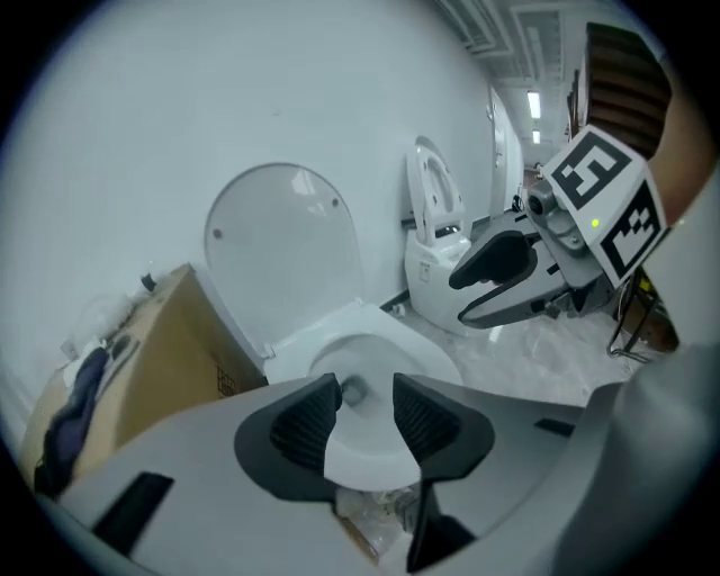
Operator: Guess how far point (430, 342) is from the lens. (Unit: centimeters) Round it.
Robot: roughly 40 cm
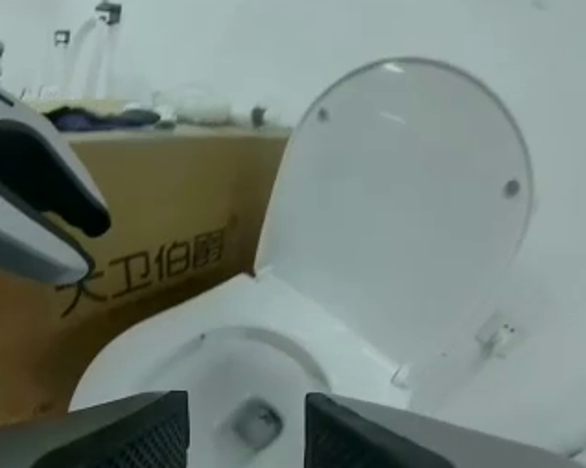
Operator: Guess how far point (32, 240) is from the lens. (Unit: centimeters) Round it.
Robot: roughly 9 cm
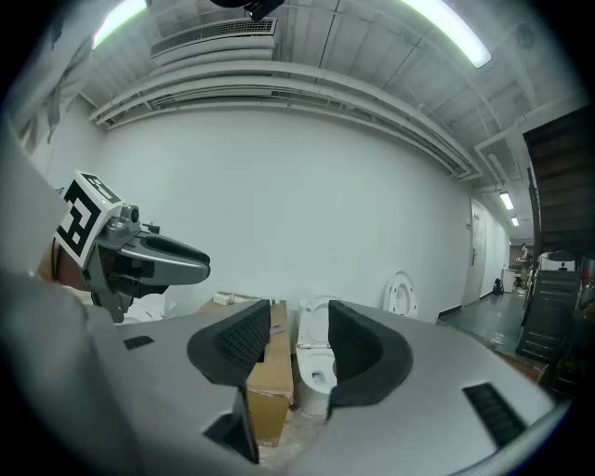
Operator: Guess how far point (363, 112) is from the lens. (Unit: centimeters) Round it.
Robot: roughly 124 cm
